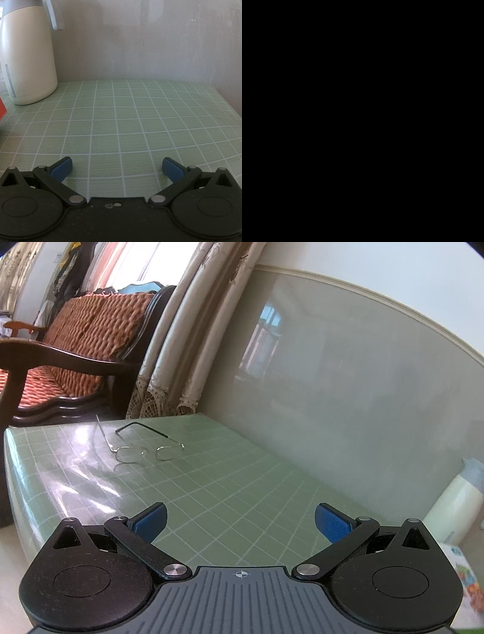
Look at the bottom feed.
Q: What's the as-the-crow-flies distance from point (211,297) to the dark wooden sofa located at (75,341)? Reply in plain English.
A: I'd say 79.2 centimeters.
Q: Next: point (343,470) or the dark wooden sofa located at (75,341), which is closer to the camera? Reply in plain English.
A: Point (343,470) is nearer.
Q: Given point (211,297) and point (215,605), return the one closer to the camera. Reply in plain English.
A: Going with point (215,605).
